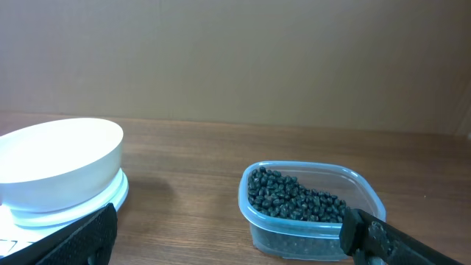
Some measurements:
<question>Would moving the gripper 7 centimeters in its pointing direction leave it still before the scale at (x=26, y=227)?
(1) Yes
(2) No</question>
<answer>1</answer>
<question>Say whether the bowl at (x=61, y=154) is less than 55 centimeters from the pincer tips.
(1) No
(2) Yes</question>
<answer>2</answer>
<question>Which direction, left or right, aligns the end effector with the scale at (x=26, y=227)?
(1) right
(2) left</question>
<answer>2</answer>
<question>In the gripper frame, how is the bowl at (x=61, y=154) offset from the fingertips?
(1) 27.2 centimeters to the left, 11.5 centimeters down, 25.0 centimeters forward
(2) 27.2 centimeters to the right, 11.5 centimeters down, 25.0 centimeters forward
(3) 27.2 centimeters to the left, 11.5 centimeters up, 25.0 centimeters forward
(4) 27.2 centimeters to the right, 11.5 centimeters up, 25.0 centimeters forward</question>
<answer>1</answer>
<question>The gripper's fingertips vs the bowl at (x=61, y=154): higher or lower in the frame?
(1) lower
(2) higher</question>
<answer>1</answer>
